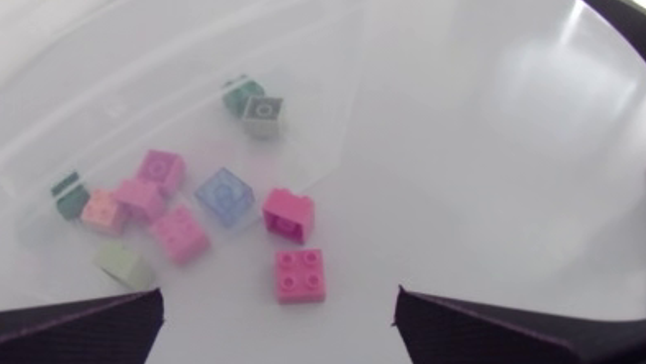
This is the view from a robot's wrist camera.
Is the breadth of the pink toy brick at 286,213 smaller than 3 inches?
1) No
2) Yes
2) Yes
